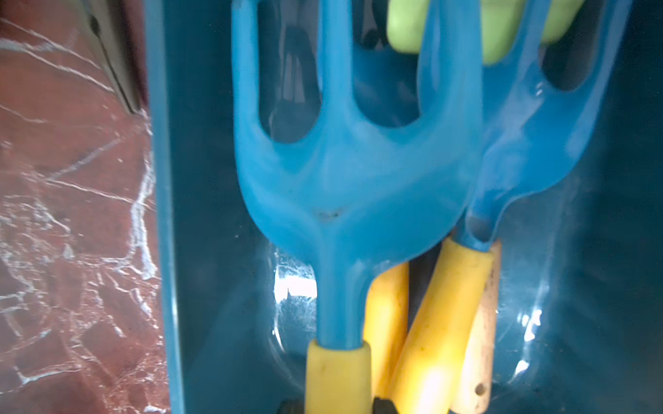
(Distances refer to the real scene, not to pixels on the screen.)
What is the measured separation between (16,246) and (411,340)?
0.770 feet

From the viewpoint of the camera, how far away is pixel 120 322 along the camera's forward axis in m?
0.197

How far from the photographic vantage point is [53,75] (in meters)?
0.175

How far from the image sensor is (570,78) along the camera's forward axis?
0.402 ft

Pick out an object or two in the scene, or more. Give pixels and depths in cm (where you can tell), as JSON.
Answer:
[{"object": "wooden handle", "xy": [479, 362], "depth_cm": 13.7}, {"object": "blue rake", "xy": [351, 178]}, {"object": "storage box", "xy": [173, 254], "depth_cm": 10.5}, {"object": "green rake", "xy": [492, 11], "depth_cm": 10.7}]

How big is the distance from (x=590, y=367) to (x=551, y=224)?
57mm

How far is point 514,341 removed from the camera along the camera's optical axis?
0.158 m

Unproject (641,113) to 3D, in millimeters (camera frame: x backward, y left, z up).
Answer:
(-118, -111, 31)

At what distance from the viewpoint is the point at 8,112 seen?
0.183m

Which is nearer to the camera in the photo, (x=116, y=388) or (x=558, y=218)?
(x=558, y=218)

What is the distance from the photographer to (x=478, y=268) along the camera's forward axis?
11.2cm

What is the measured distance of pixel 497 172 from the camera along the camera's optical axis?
0.112 meters

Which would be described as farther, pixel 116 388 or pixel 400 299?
pixel 116 388

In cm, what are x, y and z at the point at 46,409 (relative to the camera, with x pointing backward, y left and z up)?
(-22.1, 19.8, -13.1)

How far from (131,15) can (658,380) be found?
0.249m

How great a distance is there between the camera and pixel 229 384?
0.141 metres

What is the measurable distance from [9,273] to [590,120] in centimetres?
31.2
